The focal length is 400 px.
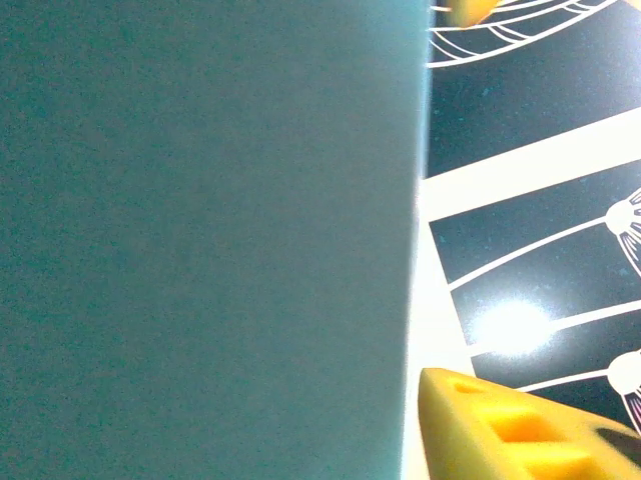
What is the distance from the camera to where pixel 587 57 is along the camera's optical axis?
1.155 feet

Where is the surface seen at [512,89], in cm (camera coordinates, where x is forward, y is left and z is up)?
(37.3, -18.3, 14.7)

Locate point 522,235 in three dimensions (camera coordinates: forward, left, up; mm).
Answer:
(387, -199, 9)

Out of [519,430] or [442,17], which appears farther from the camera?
[442,17]

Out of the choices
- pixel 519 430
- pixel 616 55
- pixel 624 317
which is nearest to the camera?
pixel 519 430

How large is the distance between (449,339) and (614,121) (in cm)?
25.6

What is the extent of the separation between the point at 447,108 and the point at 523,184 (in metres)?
0.105

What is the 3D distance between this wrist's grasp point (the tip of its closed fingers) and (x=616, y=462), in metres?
0.055

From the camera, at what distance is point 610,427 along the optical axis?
6.2cm

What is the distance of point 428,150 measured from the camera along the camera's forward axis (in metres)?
0.403

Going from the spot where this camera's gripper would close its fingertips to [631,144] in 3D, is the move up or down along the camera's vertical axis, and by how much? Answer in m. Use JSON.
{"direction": "up", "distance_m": 0.124}

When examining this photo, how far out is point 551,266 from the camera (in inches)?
15.05

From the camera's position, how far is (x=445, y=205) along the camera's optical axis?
405 mm

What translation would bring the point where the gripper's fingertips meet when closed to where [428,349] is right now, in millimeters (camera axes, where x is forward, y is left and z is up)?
(335, -115, -80)

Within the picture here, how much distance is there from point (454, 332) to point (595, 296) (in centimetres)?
13.6

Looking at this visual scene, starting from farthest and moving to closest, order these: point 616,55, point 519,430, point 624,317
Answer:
point 624,317 > point 616,55 > point 519,430

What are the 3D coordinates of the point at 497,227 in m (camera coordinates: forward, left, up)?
(0.392, -0.176, 0.017)

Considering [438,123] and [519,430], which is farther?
[438,123]

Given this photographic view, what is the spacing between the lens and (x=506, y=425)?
0.232 ft

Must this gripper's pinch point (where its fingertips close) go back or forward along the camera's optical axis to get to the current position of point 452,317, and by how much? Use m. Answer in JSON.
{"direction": "forward", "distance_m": 0.324}

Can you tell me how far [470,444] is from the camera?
0.061 m

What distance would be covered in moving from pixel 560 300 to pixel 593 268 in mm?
42

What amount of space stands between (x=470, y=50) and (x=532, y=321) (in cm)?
27.4

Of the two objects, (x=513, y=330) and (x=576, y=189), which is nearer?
(x=576, y=189)

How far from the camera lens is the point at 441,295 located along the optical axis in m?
0.417

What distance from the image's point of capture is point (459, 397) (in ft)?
0.240
